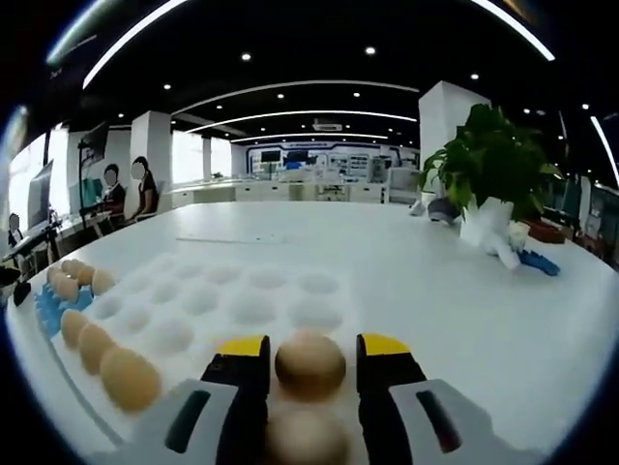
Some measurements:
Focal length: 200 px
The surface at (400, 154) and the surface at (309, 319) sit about 635.2 cm from each other.
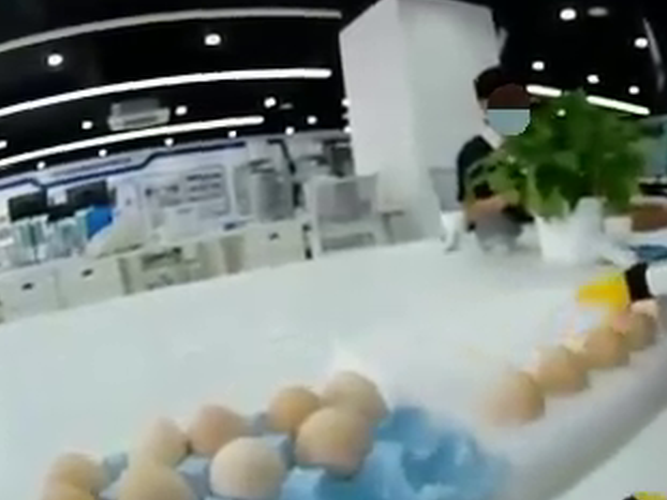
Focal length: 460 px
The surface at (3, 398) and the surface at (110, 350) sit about 19.0 cm from each other.
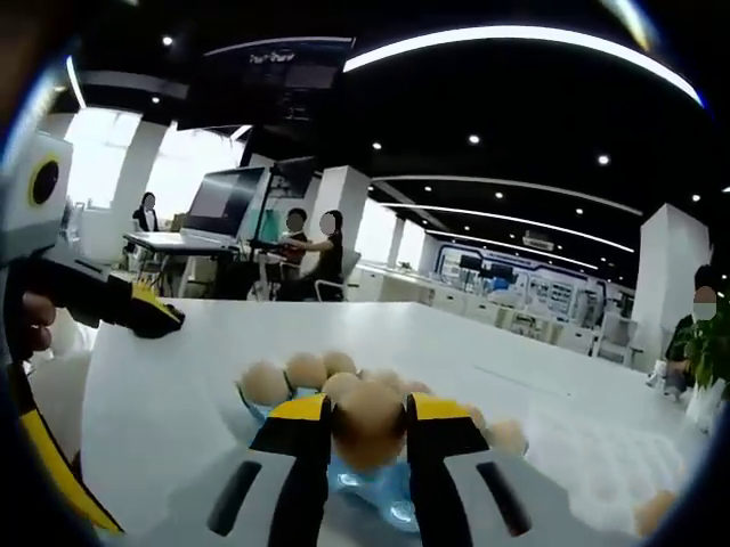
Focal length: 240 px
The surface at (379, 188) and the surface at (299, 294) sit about 431.5 cm from each other.
